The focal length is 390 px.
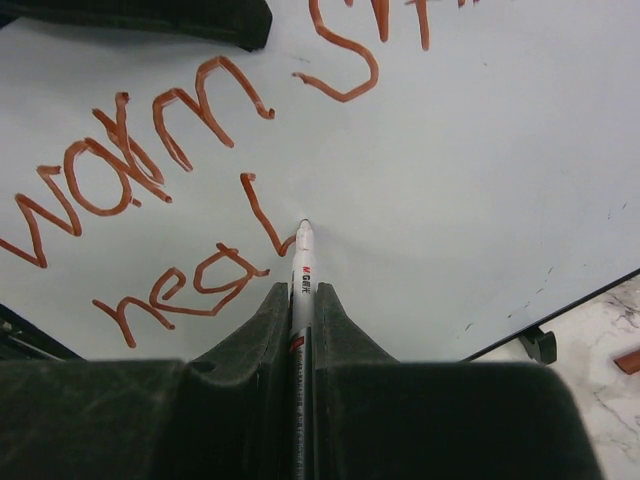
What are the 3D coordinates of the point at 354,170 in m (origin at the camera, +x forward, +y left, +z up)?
(0.167, -0.013, 0.030)

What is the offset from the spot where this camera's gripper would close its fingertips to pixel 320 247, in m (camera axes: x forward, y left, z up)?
(0.035, -0.005, 0.017)

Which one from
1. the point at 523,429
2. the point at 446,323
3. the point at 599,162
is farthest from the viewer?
the point at 446,323

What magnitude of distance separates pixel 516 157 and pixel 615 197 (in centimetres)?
8.2

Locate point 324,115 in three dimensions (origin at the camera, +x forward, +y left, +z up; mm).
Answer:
(151, -1, 49)

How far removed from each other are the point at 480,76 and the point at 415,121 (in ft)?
0.10

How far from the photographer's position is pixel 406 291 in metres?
0.21

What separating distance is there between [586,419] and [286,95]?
31.8cm

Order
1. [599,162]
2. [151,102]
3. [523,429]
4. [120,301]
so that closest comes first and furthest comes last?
[523,429], [151,102], [120,301], [599,162]

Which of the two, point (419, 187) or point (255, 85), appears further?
point (419, 187)

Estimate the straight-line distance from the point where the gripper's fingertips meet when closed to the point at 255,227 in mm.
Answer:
41

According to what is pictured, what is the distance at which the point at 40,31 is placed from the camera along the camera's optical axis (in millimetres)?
117

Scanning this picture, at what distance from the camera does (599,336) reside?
0.974 ft

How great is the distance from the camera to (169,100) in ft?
0.44

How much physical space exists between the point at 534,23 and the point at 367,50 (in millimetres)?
69

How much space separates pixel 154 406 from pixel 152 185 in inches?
5.22

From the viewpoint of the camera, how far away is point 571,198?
8.16 inches

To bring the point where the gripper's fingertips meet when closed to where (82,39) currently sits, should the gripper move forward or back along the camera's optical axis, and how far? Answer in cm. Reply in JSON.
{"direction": "back", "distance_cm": 2.9}

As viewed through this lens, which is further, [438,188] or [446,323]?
[446,323]

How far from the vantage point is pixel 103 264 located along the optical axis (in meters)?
0.16

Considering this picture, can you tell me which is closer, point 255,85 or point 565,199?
point 255,85

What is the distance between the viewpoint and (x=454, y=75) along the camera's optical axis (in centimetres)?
15.5

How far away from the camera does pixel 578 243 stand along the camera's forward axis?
229mm

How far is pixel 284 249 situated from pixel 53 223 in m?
0.09

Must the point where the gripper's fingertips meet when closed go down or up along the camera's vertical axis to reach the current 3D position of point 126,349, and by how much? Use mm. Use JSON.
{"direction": "down", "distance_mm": 33}

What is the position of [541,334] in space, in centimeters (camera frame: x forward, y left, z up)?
(27.1, -15.2, -6.4)

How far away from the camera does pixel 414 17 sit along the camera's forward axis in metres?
0.14
